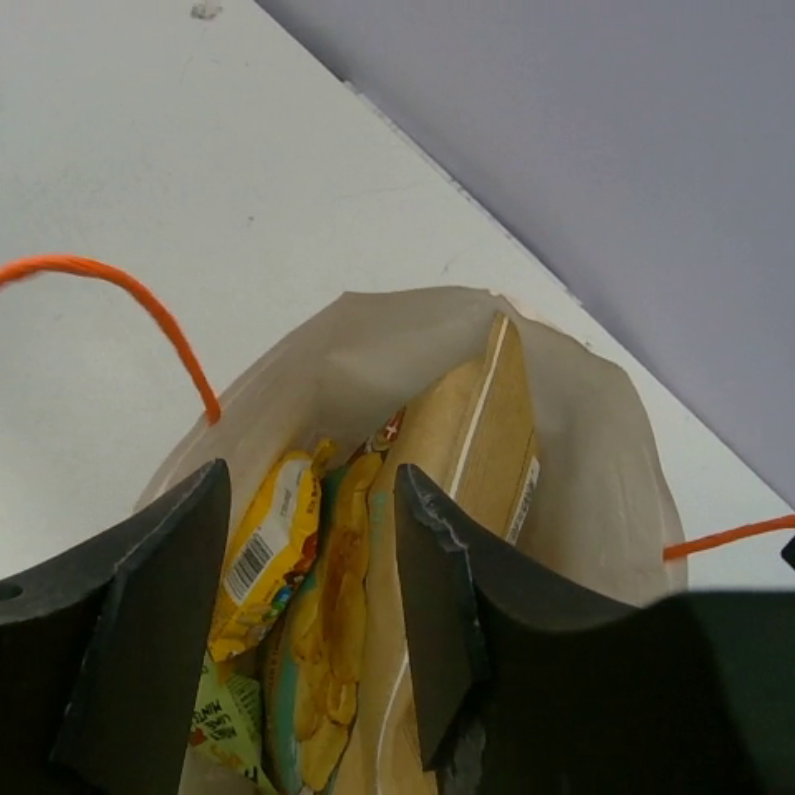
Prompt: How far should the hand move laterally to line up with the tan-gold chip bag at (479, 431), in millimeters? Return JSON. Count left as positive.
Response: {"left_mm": -57}

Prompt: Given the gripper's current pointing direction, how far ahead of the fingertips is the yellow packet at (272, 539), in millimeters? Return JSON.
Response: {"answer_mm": 68}

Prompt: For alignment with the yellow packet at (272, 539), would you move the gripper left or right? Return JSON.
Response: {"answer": "left"}

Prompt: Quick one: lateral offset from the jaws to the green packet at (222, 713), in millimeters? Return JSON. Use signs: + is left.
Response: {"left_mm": 52}

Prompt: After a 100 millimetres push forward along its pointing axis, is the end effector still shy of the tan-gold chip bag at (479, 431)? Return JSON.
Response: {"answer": false}

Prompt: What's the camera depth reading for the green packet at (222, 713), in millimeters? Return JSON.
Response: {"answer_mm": 324}

